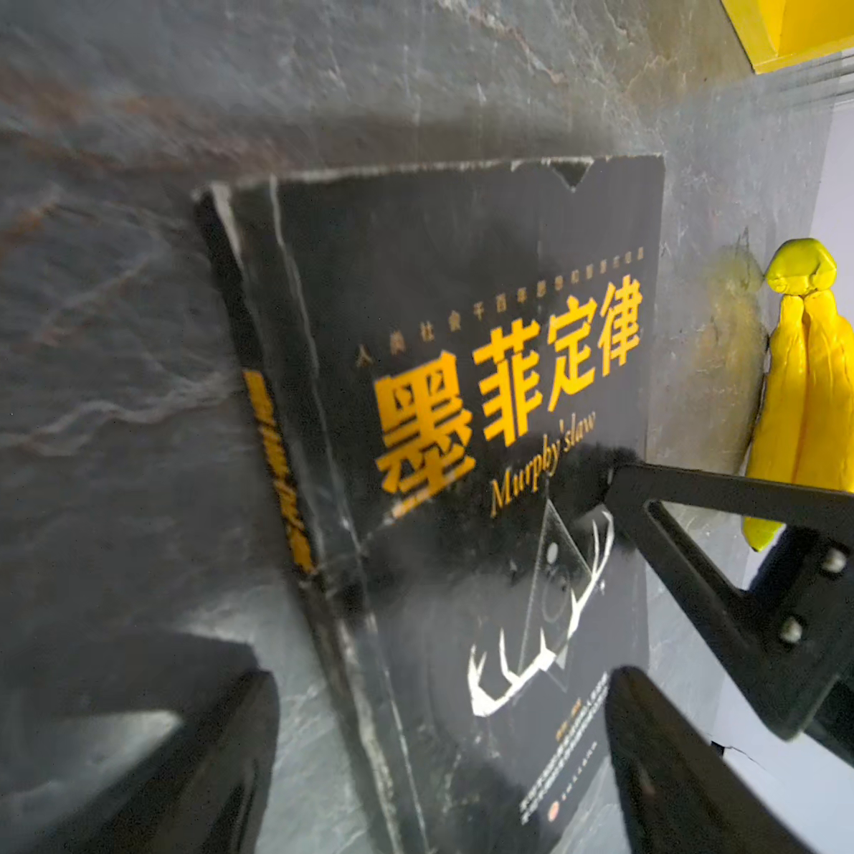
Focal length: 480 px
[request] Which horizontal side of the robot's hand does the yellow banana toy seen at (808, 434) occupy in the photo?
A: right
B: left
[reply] A
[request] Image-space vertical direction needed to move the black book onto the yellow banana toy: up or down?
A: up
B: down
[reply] B
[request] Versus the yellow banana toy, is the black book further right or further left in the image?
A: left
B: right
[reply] A
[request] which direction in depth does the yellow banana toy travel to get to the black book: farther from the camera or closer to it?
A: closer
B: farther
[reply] A
